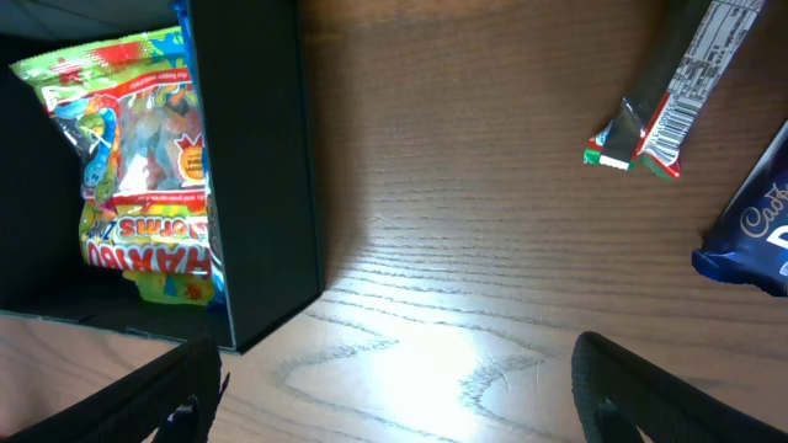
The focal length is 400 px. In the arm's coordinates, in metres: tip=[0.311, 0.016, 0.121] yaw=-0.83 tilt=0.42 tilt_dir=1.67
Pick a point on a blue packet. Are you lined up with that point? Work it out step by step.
Blue packet: pixel (740, 257)
Where the gripper would land: (473, 241)
Offset right in the picture ≈ 0.112 m
Offset up in the picture ≈ 0.007 m (as if seen from straight overhead; perspective puts the point's pixel below the landing spot)
Picture right, in the arm's axes = (cos(yaw), sin(yaw)) = (cos(-0.83), sin(-0.83)) = (0.675, -0.738)
Picture up, in the arm's axes = (-sin(yaw), cos(yaw)) = (0.738, 0.675)
Move = offset right × picture right + offset up × picture up = 0.112 × (0.675, -0.738) + 0.007 × (0.738, 0.675) = (0.081, -0.078) m
New position = tip + move = (0.311, 0.016) + (0.081, -0.078) = (0.392, -0.062) m
Length of the move = √(0.081² + (-0.078)²) = 0.112 m
Lined up (within 0.02 m)? 0.112 ≥ 0.02, so no
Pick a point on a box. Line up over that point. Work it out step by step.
Box: pixel (56, 289)
Where the gripper would land: (473, 241)
Offset right in the picture ≈ -0.286 m
Offset up in the picture ≈ -0.050 m
Picture right, in the arm's axes = (cos(yaw), sin(yaw)) = (cos(-0.83), sin(-0.83)) = (0.675, -0.738)
Picture up, in the arm's axes = (-sin(yaw), cos(yaw)) = (0.738, 0.675)
Move = offset right × picture right + offset up × picture up = -0.286 × (0.675, -0.738) + (-0.050) × (0.738, 0.675) = (-0.230, 0.177) m
New position = tip + move = (0.311, 0.016) + (-0.230, 0.177) = (0.081, 0.193) m
Length of the move = √((-0.230)² + 0.177²) = 0.290 m
Lined up before moving (within 0.02 m)? 0.290 ≥ 0.02, so no
